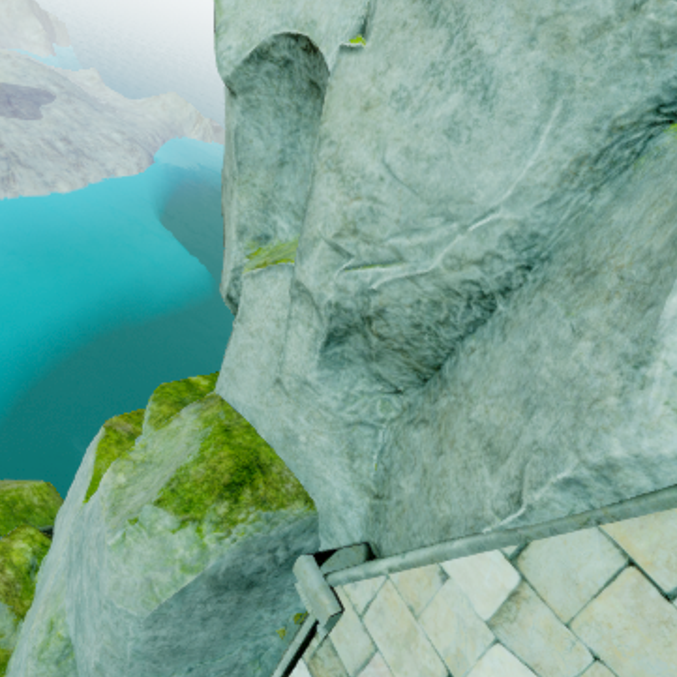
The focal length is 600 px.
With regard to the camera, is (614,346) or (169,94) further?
(169,94)

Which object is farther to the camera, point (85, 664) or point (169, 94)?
point (169, 94)

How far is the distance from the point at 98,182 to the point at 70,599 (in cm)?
4687

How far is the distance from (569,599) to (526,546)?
0.26 m

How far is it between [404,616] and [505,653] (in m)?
0.67

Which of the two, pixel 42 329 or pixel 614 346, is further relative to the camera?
pixel 42 329

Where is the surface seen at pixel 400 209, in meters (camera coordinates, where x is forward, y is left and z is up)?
(3.49, -0.32, 0.74)

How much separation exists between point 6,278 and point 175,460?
111ft

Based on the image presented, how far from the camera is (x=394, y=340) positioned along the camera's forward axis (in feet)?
13.1

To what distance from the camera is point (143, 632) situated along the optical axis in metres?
4.72

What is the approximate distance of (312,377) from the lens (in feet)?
14.8

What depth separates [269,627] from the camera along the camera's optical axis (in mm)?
5570

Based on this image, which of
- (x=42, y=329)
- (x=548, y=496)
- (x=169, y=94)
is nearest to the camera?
(x=548, y=496)

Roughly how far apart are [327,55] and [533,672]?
3.61 m

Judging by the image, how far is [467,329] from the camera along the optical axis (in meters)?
3.63

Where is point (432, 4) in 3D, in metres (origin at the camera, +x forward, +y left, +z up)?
(3.09, -0.44, 1.67)

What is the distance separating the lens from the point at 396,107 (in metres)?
3.33

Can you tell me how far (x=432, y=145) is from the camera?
3.22 metres

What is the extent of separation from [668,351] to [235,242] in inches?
149

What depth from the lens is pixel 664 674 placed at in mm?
2512

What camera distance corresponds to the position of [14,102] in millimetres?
46336

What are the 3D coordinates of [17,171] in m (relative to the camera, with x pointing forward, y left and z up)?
(40.33, 23.40, 12.17)

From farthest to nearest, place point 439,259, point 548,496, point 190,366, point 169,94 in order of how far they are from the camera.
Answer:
point 169,94 → point 190,366 → point 439,259 → point 548,496
